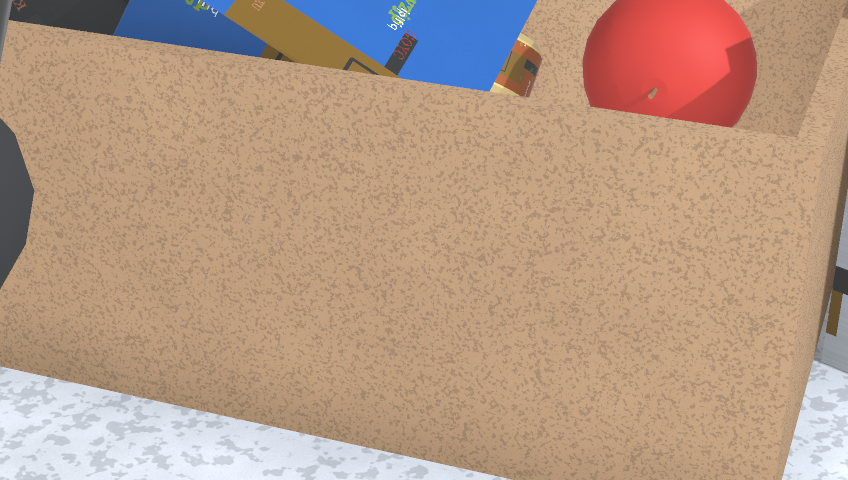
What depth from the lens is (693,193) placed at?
0.594m

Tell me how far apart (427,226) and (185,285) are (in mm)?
121

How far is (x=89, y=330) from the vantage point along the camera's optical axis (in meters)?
0.724

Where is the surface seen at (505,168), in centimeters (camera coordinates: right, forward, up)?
(3.1, 61.6, 2.7)

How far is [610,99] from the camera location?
2.507ft

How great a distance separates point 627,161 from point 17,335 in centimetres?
30.8

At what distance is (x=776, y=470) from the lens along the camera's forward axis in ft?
2.082

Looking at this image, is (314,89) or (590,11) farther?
(590,11)

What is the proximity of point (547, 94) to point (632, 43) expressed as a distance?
16.9cm

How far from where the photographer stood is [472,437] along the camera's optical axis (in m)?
0.678

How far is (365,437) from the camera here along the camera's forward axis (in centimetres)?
69.7

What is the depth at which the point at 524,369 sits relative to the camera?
654 mm

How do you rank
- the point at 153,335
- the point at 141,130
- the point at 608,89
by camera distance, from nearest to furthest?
the point at 141,130 → the point at 153,335 → the point at 608,89

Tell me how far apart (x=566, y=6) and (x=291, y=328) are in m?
0.298

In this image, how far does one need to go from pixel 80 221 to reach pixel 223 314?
0.245ft

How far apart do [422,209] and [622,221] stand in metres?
0.081

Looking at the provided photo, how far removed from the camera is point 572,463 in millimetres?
666

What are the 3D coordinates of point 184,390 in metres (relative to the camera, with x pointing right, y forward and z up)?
(-0.108, 0.720, -0.068)

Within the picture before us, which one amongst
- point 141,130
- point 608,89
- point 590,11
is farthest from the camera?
point 590,11

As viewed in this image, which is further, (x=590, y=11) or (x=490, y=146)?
(x=590, y=11)

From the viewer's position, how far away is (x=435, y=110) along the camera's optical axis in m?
0.616

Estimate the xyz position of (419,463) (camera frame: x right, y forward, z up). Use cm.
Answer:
(-0.2, 68.9, -9.6)

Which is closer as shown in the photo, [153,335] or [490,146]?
[490,146]
